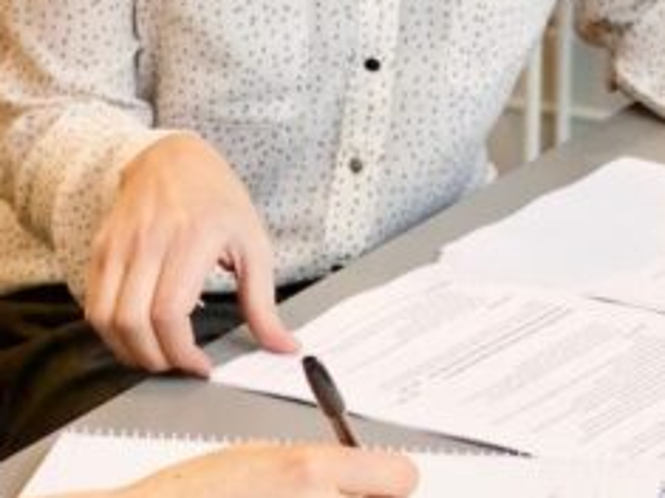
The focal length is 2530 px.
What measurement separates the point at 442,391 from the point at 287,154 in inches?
15.7

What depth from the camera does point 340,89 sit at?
1607mm

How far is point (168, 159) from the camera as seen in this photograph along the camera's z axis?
135cm

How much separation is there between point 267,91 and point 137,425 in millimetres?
406

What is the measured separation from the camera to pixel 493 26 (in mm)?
1655

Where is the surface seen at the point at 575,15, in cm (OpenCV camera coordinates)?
(17, -17, 181)

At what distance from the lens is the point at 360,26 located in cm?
159

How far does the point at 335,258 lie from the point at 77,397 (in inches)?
7.7

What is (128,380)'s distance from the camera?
58.9 inches

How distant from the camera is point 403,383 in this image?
1.26 m

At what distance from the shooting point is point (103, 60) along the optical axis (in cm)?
154

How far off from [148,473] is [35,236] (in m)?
0.42

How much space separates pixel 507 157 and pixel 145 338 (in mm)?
1838

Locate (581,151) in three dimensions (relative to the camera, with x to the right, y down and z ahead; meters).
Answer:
(0.16, -0.06, 1.61)

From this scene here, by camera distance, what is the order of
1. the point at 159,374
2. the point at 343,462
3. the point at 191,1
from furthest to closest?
the point at 191,1
the point at 159,374
the point at 343,462

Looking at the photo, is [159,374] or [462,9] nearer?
[159,374]

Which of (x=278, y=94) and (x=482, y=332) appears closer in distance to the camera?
(x=482, y=332)

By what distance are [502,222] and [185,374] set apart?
0.90 ft

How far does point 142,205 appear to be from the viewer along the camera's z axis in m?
1.31

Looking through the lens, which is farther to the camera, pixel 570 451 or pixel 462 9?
pixel 462 9

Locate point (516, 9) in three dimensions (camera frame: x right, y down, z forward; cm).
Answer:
(12, -16, 167)

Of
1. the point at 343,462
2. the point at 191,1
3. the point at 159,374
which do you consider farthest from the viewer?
the point at 191,1

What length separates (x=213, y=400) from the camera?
125 cm
